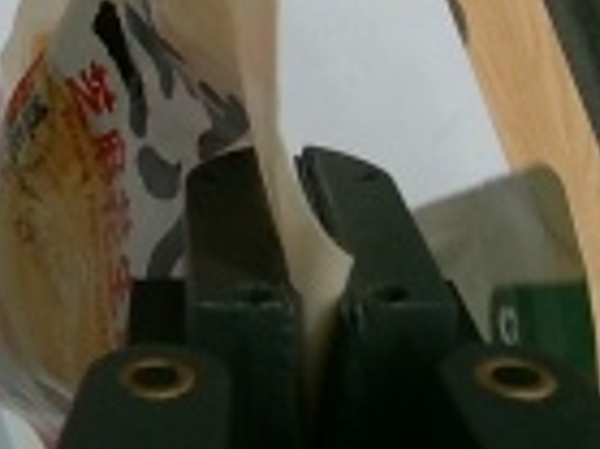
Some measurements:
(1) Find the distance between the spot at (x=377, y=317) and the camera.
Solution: ~7.8 cm.
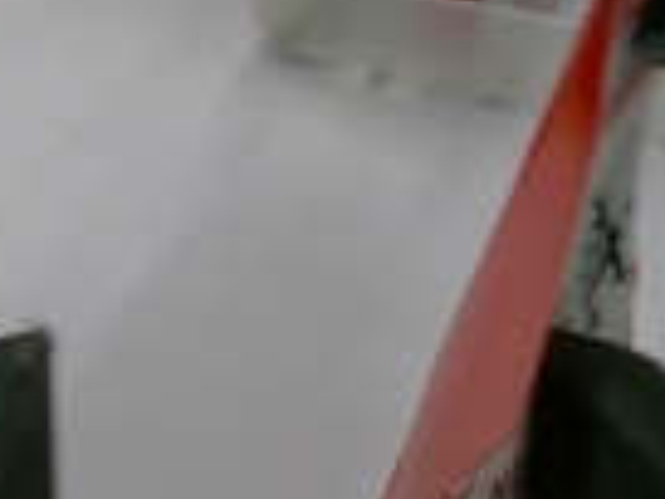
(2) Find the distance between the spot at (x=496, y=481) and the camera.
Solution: ~9.7 cm.
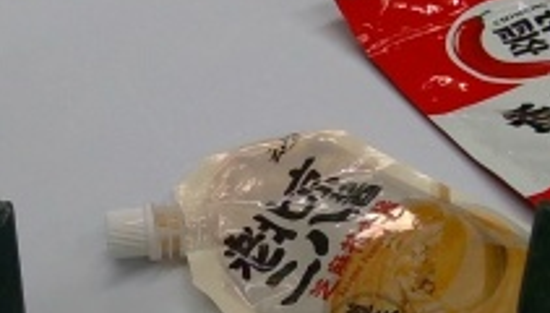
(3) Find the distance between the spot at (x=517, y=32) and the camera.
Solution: ~29.8 cm.
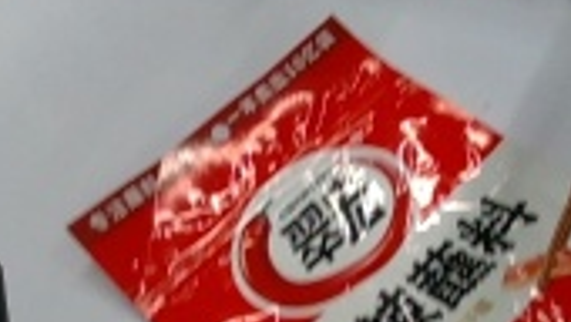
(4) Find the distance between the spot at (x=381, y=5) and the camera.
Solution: ~39.3 cm.
